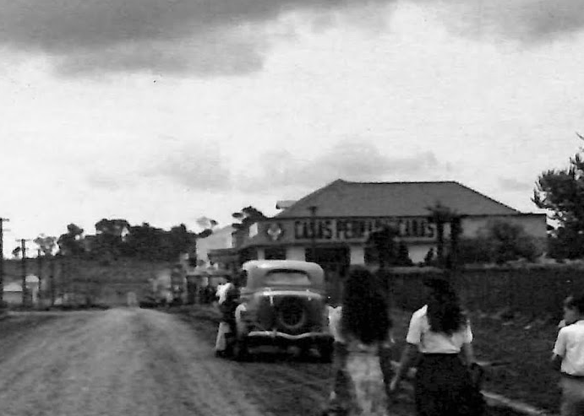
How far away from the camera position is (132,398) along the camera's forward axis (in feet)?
52.2

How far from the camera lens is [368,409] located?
8.49 meters

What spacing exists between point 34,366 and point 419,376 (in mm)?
14911

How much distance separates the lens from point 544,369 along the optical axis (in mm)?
18560

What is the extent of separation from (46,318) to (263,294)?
1774 inches

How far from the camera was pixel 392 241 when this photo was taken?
8567 millimetres

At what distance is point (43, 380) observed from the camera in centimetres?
1917

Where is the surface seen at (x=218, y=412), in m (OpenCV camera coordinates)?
(-0.81, 2.26, 14.48)

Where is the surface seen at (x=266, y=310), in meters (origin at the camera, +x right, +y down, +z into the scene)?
(-0.47, 1.92, 24.32)

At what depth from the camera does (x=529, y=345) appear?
23104mm

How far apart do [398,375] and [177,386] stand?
9.92 m

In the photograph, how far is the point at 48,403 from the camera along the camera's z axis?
50.7 ft

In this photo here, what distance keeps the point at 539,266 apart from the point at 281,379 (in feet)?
37.7

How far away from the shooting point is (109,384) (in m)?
18.1

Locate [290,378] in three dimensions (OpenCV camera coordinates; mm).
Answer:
(-26, 2600, 19924)

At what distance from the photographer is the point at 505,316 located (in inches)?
1239

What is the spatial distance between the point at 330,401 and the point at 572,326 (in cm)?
170

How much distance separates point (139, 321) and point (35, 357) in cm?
2655
